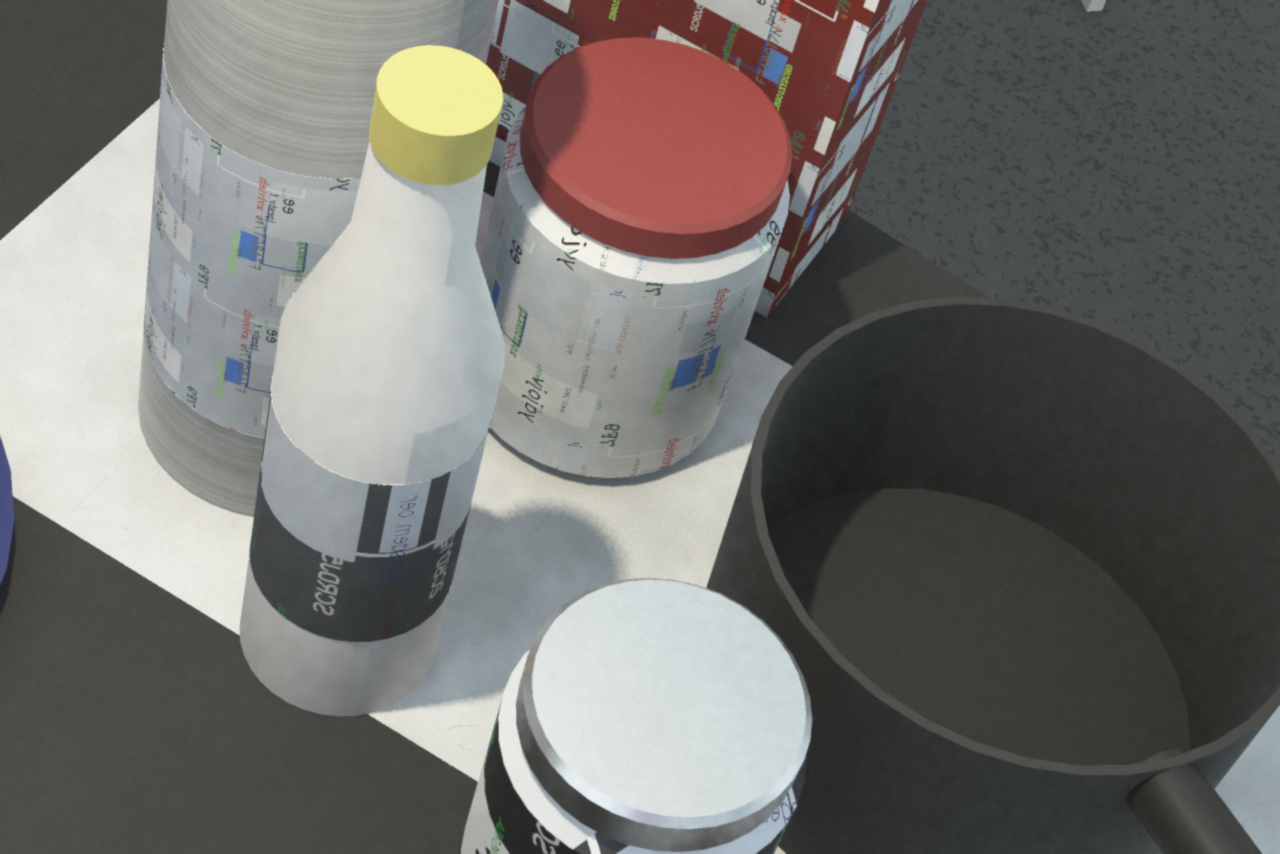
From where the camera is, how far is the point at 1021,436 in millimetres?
844

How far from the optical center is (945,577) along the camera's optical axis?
847 millimetres

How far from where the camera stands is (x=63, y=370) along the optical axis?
0.83 meters

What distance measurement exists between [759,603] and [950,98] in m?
1.39

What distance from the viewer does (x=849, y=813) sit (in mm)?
742

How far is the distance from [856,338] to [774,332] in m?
0.12

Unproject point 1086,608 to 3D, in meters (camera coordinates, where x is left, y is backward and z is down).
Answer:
(-0.146, -0.851, 0.059)

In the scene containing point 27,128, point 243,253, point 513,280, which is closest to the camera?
point 243,253

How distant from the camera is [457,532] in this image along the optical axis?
73.0 centimetres

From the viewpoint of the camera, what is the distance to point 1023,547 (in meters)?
0.86

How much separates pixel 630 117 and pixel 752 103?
40mm

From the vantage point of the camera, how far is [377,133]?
24.35 inches

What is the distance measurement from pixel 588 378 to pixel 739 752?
209 millimetres

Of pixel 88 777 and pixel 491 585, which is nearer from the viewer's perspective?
pixel 88 777

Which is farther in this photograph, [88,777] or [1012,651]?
[1012,651]

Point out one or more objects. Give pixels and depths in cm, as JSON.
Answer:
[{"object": "jar", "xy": [645, 731], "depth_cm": 62.0}]

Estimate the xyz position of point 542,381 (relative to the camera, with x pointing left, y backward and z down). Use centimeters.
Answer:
(3.0, -81.4, -1.4)

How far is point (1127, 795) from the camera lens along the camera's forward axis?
71.1 cm
